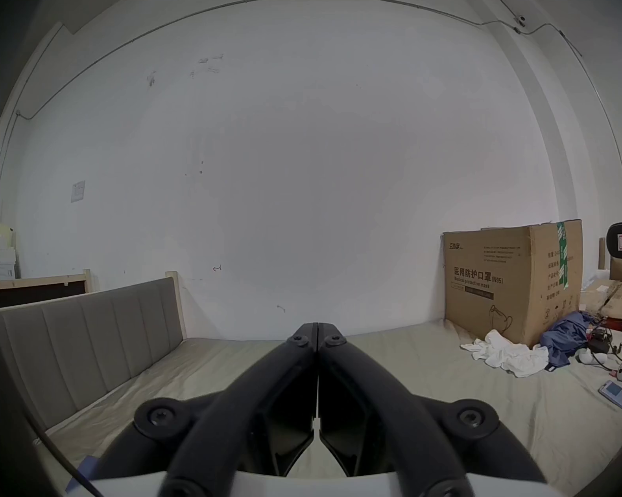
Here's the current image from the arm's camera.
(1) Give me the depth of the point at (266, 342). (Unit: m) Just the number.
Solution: 1.076
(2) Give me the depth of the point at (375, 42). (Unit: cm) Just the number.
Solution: 107.2
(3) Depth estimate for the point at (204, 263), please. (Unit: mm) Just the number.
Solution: 1129
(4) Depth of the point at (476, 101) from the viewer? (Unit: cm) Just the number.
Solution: 107.4
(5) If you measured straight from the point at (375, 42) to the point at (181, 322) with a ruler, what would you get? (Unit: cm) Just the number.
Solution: 223.3
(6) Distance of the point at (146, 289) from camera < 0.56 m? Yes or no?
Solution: No.
